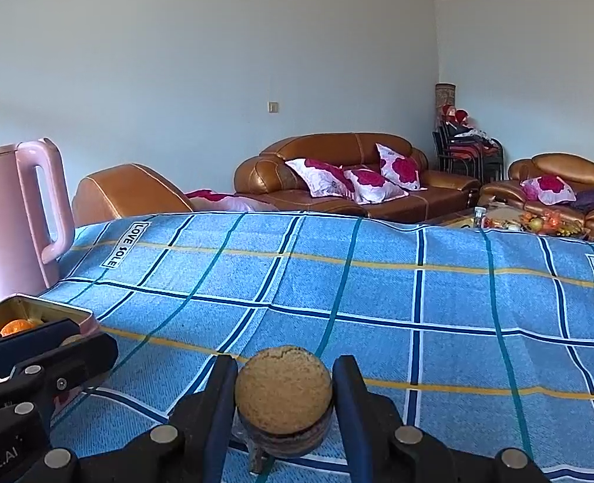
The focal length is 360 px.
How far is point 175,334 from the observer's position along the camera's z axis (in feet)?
1.015

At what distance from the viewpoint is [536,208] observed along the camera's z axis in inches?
96.74

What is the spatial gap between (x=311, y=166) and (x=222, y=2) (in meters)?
1.510

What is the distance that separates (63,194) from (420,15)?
4.691 meters

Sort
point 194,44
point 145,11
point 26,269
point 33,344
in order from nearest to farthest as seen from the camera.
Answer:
1. point 33,344
2. point 26,269
3. point 145,11
4. point 194,44

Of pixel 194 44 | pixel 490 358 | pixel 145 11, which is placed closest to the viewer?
pixel 490 358

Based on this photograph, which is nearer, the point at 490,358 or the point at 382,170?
the point at 490,358

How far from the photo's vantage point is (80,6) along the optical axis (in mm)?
1696

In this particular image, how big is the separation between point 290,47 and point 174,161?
55.31 inches

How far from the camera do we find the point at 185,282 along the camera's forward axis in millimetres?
396

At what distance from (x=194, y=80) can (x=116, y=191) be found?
59.40 inches

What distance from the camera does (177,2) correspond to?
2104 mm

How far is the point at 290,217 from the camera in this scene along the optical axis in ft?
1.507

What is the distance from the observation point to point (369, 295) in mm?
348

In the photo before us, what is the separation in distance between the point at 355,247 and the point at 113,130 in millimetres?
2236

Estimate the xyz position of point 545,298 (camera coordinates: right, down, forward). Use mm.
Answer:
(251, 51, 298)

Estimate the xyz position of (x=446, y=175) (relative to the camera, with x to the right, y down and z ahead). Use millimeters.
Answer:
(1449, -658, 3253)

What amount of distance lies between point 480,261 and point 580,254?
0.458 feet

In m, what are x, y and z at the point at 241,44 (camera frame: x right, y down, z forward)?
(-0.415, -1.541, 2.494)

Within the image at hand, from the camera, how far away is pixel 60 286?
0.424 metres

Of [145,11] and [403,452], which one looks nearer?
[403,452]

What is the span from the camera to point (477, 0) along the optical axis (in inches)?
130.39

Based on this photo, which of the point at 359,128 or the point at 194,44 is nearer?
the point at 194,44
